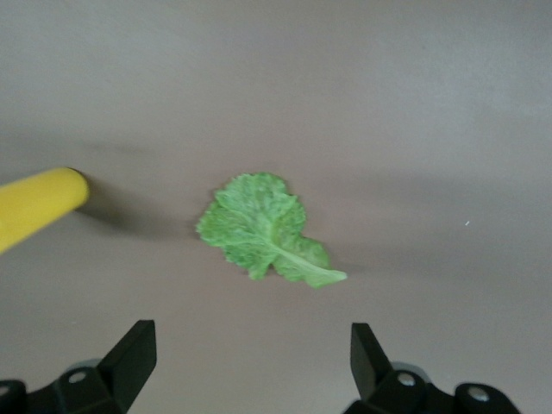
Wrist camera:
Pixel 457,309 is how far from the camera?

43.2 cm.

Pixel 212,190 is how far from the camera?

37.7 cm.

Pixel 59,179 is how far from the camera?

33.4 cm.

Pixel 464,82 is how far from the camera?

34.6 cm.

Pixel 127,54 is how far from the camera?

33.3 cm.

